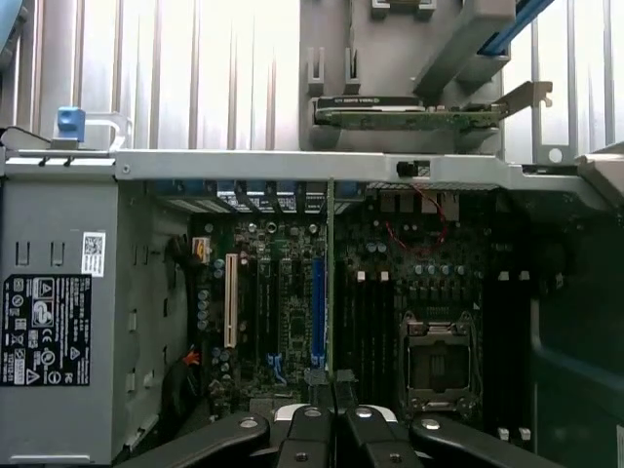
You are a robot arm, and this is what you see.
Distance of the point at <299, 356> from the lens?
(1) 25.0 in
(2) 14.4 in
(2) 14.4 in
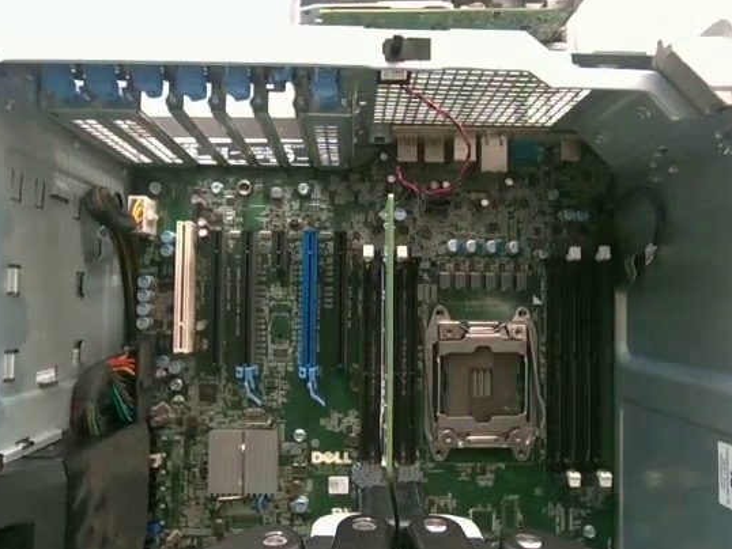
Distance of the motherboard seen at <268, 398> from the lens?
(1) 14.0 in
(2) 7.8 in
(1) 14.0 in
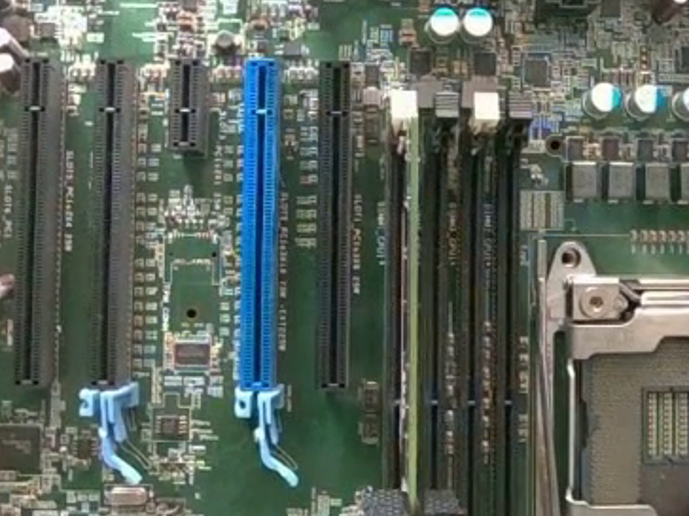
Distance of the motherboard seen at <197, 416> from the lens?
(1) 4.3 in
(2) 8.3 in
(2) 8.3 in
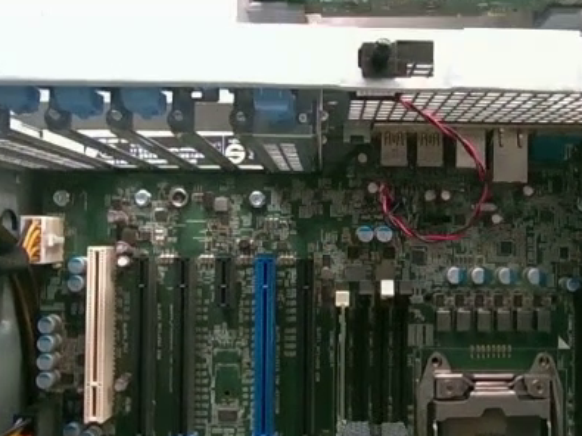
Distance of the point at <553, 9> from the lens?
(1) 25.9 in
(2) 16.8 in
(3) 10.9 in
(3) 10.9 in
